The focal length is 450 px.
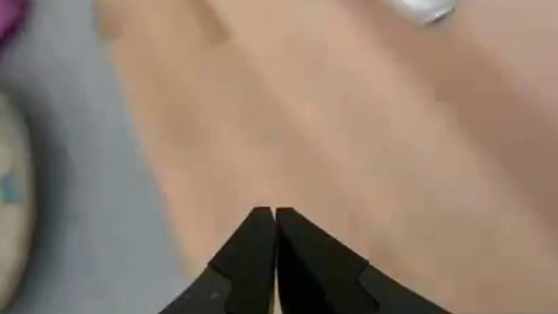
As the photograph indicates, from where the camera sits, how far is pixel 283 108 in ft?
0.799

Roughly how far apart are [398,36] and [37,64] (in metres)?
0.261

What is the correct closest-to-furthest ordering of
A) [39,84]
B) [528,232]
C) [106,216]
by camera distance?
[528,232] < [106,216] < [39,84]

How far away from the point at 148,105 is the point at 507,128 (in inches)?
7.77

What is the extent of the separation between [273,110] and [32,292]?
21.2 cm

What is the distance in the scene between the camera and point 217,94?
261 mm

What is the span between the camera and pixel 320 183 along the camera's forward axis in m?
0.231

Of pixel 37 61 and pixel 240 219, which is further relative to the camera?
pixel 37 61

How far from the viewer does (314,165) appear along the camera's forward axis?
0.766 ft

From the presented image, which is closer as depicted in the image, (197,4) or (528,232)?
(528,232)

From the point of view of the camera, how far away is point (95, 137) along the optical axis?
0.292 meters

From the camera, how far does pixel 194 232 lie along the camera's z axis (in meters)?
0.254

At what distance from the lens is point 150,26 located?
0.286 meters

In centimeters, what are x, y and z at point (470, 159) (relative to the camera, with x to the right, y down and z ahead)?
(8.4, 0.1, 20.7)

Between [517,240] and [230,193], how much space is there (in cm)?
13.7

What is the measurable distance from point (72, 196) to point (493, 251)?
249mm

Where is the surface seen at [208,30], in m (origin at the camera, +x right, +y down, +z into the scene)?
(-0.043, -0.076, 0.269)

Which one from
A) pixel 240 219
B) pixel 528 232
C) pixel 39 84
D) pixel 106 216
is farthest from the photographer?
pixel 39 84

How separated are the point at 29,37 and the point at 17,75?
3.1 centimetres

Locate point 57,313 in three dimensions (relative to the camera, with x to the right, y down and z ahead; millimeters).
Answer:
(-148, 104, 285)

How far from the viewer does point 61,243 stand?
29.2cm

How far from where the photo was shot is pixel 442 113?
214 mm

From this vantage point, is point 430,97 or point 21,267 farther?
point 21,267
